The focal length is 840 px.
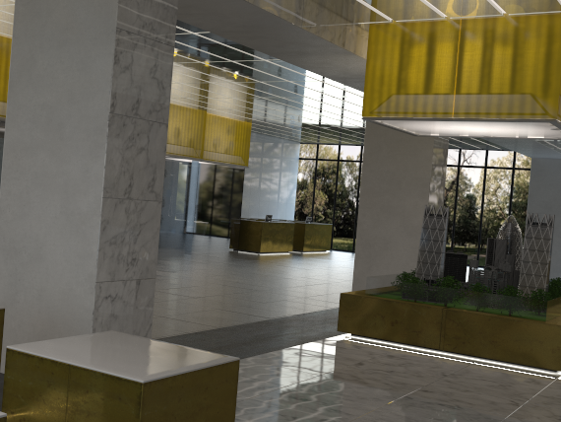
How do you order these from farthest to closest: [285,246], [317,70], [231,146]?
[285,246]
[231,146]
[317,70]

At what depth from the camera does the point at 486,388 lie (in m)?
14.0

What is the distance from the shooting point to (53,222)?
10.0 meters

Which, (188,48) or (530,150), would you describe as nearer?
(188,48)

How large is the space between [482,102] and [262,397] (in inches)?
292

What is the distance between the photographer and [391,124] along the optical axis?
17.9 meters

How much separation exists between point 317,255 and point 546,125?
89.7 ft

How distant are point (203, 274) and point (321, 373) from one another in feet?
46.0

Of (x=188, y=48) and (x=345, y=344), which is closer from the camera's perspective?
(x=345, y=344)

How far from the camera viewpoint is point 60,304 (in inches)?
393

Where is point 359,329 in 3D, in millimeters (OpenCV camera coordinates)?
(1372, 2225, 17209)

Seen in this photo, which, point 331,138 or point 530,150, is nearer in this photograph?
point 530,150

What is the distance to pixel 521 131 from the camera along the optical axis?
17.9 meters

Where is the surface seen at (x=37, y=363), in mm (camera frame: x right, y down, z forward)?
(-1808, 1189, 6316)

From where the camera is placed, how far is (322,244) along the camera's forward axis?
46958 millimetres

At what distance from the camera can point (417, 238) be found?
22.5m

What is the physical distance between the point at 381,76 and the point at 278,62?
546cm

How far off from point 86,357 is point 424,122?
11.8 meters

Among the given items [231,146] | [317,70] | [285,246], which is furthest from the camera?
[285,246]

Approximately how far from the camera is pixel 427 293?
17126 mm

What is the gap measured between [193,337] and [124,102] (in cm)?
610

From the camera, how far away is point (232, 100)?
30.6m

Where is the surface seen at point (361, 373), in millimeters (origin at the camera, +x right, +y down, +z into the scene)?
(1126, 2442, 13850)
